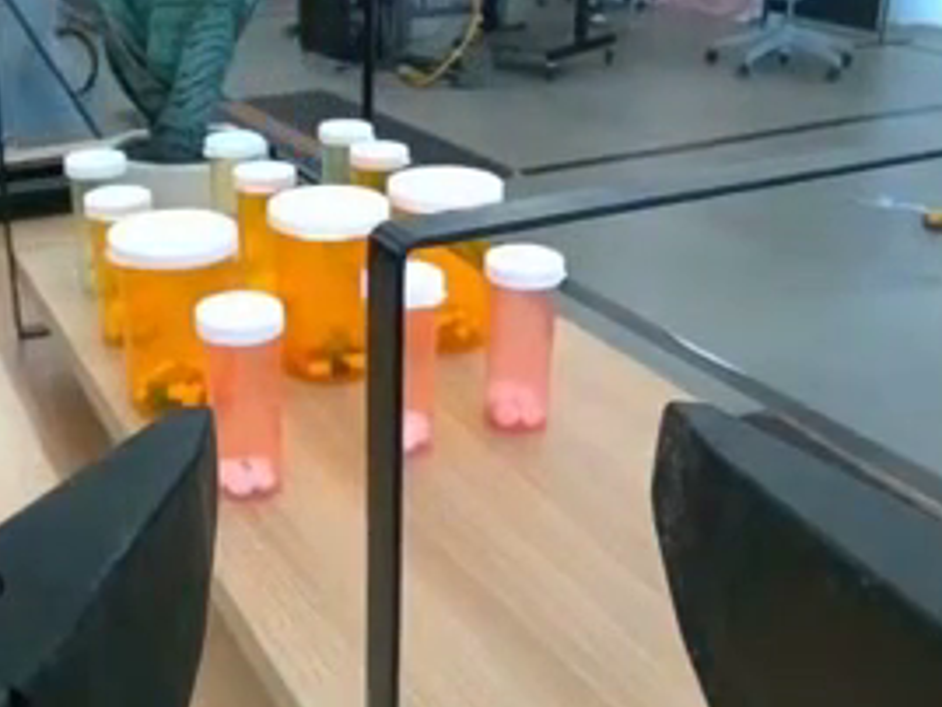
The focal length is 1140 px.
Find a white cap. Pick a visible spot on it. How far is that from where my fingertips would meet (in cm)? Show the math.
Where the fingertips would meet: at (449, 457), depth ≈ 10.9 cm
White cap: at (187, 236), depth ≈ 39.2 cm
Forward = object depth - fingertip depth = 39.2 - 10.9 = 28.3 cm
Right of the fingertips ≈ -6.3 cm
Down from the fingertips ≈ -2.8 cm
Straight-line distance = √(forward² + right² + down²) = √(28.3² + (-6.3)² + (-2.8)²) = 29.1 cm
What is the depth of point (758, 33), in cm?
528.8
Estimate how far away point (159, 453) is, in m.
0.094
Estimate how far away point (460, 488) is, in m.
0.362
